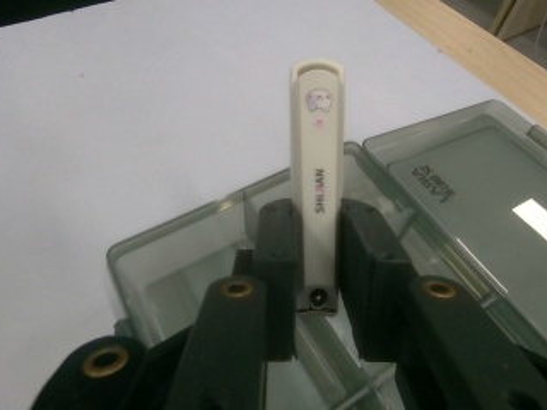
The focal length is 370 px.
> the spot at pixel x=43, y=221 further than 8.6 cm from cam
Yes.
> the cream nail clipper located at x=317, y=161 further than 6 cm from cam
Yes.
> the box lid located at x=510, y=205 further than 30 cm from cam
No.
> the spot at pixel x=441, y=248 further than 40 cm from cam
No.
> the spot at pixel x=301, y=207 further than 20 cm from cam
No.
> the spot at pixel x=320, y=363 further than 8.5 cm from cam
Yes.
